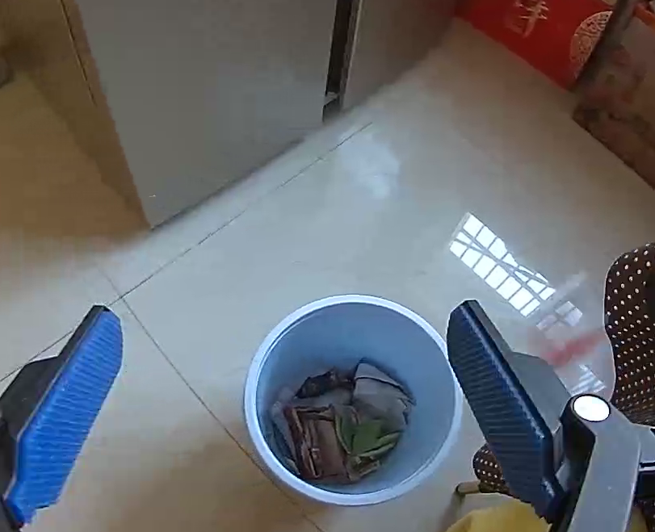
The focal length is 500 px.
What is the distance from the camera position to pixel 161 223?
859 millimetres

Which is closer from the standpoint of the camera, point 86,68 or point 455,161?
point 86,68

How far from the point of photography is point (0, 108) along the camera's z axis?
0.98 meters

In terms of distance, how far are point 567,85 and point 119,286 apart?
1180mm

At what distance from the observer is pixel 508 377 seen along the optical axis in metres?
0.09

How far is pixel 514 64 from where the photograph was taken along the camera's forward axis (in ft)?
3.94

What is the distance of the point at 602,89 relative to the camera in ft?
3.32

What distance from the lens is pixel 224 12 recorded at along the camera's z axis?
0.58 metres

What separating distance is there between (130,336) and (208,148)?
0.34 meters

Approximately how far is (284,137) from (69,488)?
743mm

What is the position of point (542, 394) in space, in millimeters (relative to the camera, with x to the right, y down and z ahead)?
(40, 25, 85)

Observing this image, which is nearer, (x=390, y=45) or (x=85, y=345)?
(x=85, y=345)

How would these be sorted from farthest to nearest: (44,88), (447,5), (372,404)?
(447,5) > (44,88) > (372,404)

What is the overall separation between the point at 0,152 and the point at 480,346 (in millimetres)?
1151

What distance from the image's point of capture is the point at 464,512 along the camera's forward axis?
0.72 m

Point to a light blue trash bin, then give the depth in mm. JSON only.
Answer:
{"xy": [424, 456], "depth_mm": 534}

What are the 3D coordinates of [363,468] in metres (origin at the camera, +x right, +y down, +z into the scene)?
(0.056, 0.295, 0.683)

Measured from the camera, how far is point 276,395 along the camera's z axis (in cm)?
71.2
